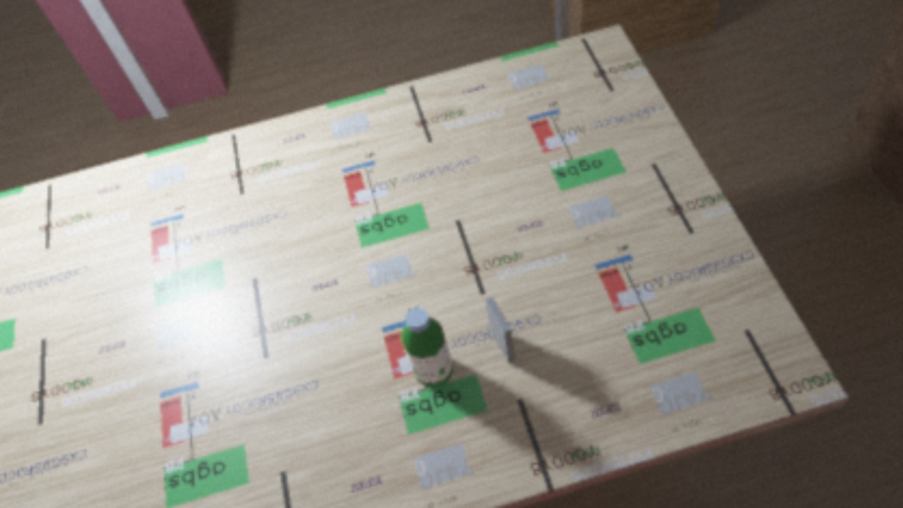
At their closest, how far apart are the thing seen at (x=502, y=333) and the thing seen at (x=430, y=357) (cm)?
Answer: 7.3
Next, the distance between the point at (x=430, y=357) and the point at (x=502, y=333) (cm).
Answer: 10.5
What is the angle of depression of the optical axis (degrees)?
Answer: 53
